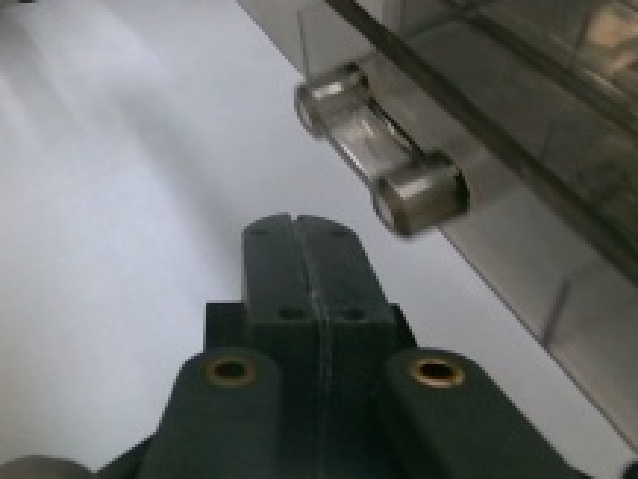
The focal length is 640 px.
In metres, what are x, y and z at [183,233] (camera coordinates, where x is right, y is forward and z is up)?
(-0.044, 0.202, 0.002)

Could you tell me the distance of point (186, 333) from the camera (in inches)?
7.05

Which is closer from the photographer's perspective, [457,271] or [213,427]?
[213,427]

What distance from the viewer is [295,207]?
20.7 centimetres

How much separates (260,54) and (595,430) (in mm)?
179

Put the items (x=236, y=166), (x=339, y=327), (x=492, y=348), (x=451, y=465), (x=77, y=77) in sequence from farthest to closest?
(x=77, y=77), (x=236, y=166), (x=492, y=348), (x=339, y=327), (x=451, y=465)

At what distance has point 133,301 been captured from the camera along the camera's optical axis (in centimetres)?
18.7

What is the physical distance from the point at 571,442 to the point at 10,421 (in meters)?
0.141

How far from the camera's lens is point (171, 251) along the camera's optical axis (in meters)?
0.197

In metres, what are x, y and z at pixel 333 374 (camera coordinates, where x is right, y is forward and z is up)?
(0.002, 0.078, -0.016)

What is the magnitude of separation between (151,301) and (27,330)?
3.8 centimetres

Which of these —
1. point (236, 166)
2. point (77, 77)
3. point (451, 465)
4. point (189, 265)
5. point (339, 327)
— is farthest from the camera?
point (77, 77)

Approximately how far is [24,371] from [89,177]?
7.6cm

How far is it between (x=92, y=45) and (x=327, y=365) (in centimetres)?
24.1

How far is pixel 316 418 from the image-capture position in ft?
0.257

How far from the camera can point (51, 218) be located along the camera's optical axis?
8.24 inches

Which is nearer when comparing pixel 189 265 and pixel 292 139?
pixel 189 265

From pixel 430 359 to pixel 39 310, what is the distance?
0.492ft

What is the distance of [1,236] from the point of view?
0.675 feet

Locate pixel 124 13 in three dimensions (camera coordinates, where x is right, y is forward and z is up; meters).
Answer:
(-0.090, 0.287, 0.106)

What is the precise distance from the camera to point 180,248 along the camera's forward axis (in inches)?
7.81

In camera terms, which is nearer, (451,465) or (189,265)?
(451,465)

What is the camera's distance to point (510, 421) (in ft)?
0.208
